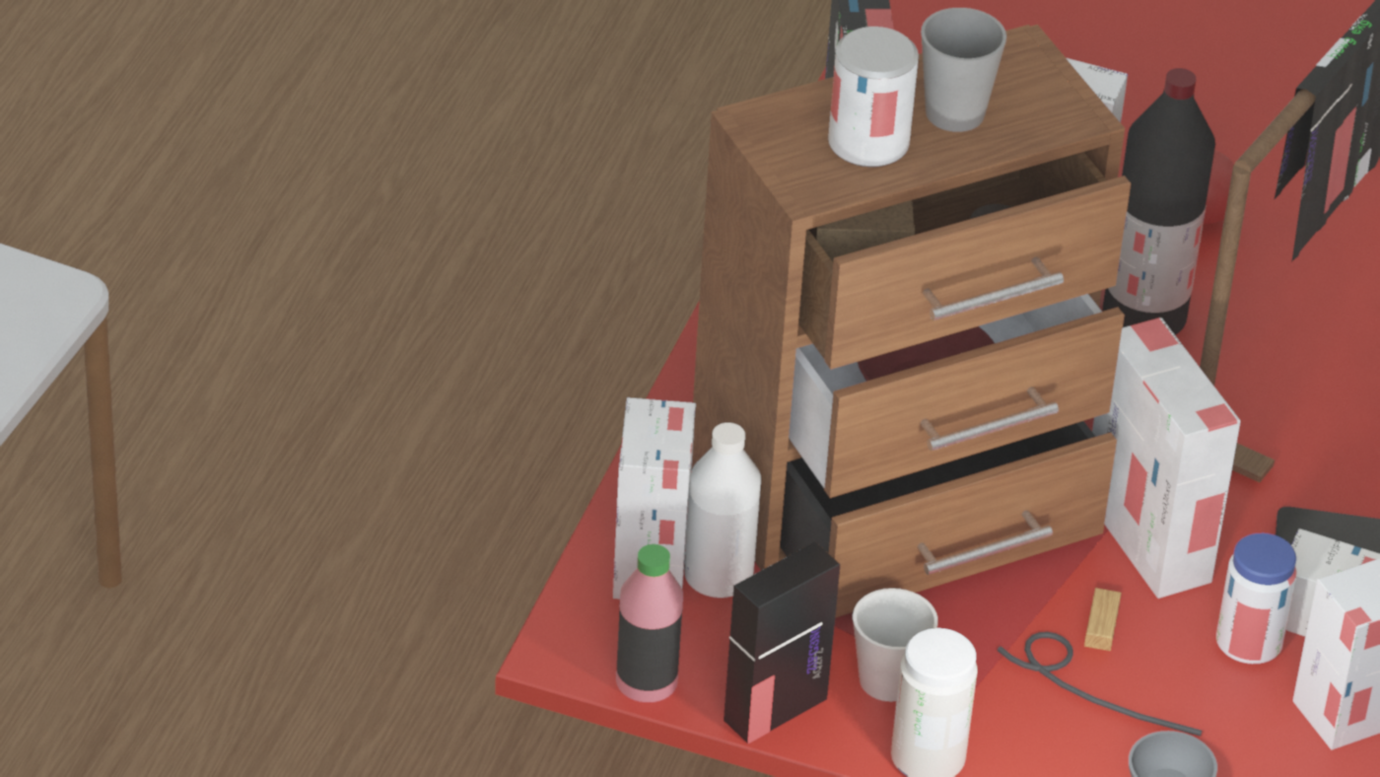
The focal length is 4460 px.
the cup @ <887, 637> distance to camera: 13.8 feet
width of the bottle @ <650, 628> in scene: 0.2 feet
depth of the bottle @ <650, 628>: 13.4 feet
